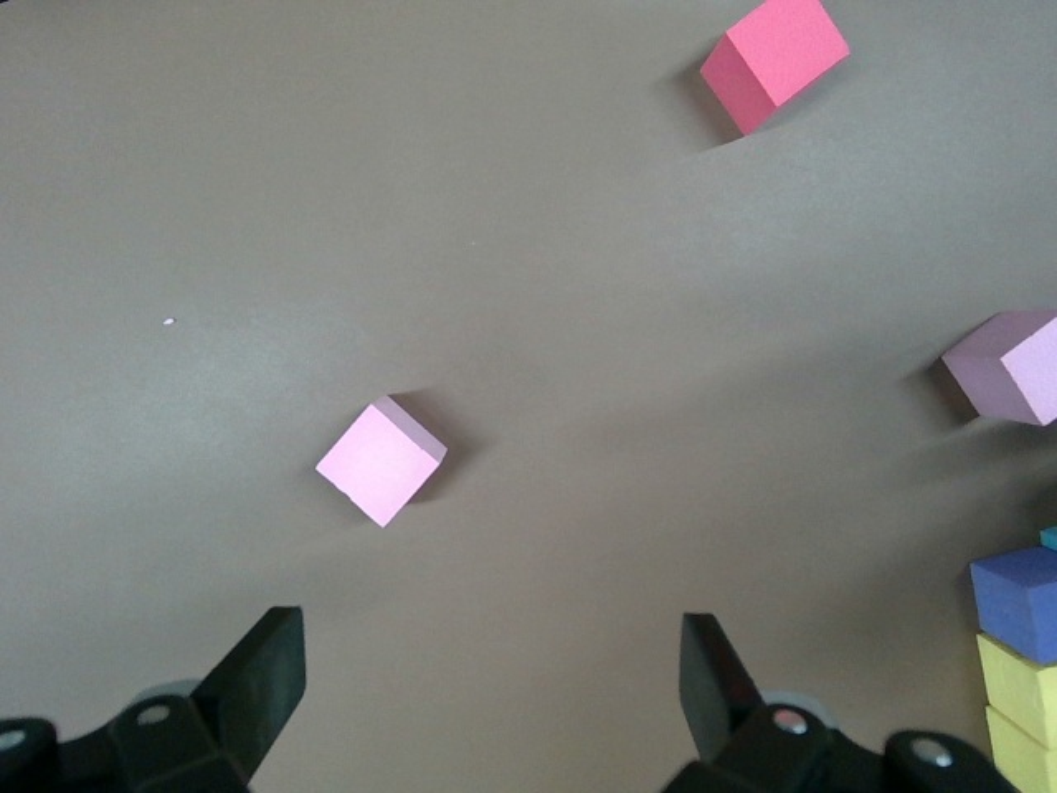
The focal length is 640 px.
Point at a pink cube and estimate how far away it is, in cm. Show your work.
Pixel: (383, 460)
Endpoints: (347, 428), (417, 491)
Size in pixels = √((417 − 347)² + (491 − 428)²) = 94 px
Actual size ≈ 6.3 cm
Distance = focal length × actual size / size in pixels = 640 × 6.3 / 94 = 42.9 cm
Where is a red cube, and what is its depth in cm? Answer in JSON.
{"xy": [775, 58], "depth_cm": 41.5}
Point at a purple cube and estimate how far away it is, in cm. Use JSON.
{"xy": [1018, 598], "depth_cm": 46.9}
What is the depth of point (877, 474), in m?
0.507
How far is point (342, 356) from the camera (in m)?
0.484
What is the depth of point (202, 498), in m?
0.492
